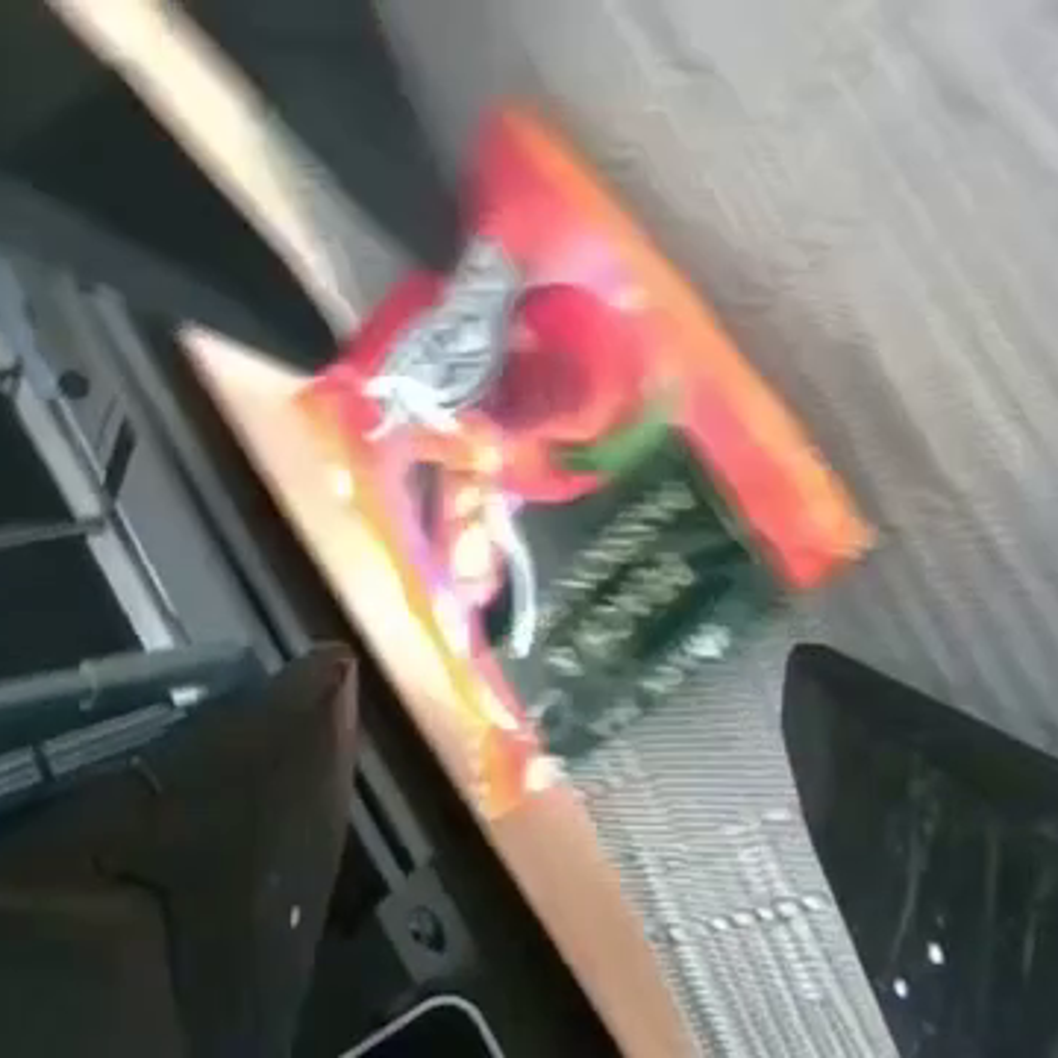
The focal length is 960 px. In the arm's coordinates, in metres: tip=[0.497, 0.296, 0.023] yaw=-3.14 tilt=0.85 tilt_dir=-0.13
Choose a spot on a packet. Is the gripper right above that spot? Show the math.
Packet: pixel (574, 559)
Where the gripper would land: (661, 665)
Gap right in the picture ≈ -0.014 m
Gap up in the picture ≈ 0.011 m
Picture right, in the arm's axes = (cos(yaw), sin(yaw)) = (cos(-3.14), sin(-3.14)) = (-1.000, -0.002)
Picture up, in the arm's axes = (-sin(yaw), cos(yaw)) = (0.002, -1.000)
Move = gap right × picture right + gap up × picture up = -0.014 × (-1.000, -0.002) + 0.011 × (0.002, -1.000) = (0.014, -0.011) m
Target = tip + move = (0.497, 0.296) + (0.014, -0.011) = (0.511, 0.285) m
Distance to move = √(0.014² + (-0.011)²) = 0.018 m
Lined up (within 0.02 m)? 0.018 < 0.02, so yes
